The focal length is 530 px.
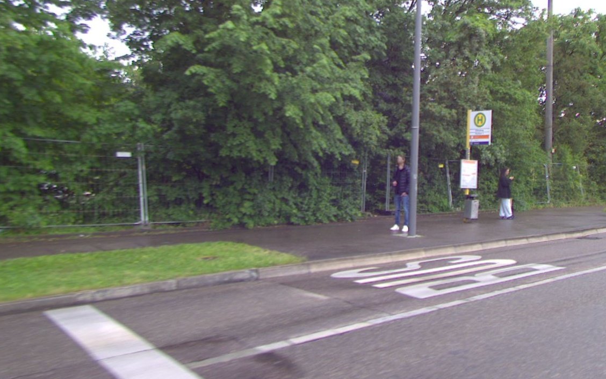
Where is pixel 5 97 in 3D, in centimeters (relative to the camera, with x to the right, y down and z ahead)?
(-566, -169, 1058)

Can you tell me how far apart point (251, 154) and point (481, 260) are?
227 inches

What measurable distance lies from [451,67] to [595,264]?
30.9 ft

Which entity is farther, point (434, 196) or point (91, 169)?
point (434, 196)

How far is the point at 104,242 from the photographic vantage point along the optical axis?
10.7m

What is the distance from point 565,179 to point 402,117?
40.1 feet

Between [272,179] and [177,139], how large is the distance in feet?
9.21

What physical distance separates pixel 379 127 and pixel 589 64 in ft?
70.0

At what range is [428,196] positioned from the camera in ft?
62.1

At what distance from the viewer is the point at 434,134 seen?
16.9m

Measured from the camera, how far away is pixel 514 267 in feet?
29.2

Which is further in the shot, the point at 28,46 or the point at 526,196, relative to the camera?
the point at 526,196

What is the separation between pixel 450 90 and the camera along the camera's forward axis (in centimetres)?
1802

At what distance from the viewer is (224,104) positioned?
569 inches

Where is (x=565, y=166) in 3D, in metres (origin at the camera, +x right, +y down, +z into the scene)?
(12.77, -1.05, 25.07)

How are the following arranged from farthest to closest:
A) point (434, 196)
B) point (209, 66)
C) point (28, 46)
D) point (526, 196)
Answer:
point (526, 196) → point (434, 196) → point (209, 66) → point (28, 46)

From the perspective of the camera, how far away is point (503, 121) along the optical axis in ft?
68.3

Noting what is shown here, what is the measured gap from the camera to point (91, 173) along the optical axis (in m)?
12.9

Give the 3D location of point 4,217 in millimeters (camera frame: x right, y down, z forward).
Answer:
(-6144, 549, 11512)

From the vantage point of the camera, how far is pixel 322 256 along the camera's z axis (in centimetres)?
932

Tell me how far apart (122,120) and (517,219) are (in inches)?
471

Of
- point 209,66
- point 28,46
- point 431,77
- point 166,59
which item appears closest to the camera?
point 28,46

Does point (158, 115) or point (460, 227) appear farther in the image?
point (460, 227)
